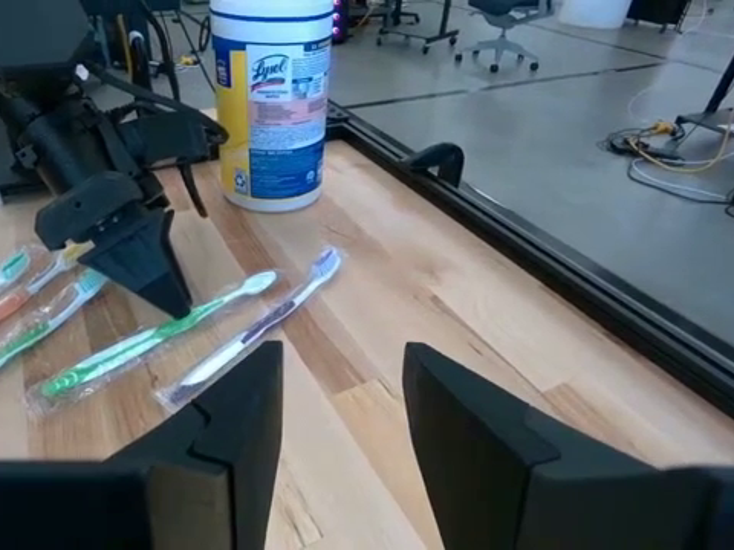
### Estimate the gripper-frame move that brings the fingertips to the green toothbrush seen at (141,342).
Left: 121 millimetres, down: 112 millimetres, forward: 217 millimetres

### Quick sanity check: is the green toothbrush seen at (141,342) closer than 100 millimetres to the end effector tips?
No

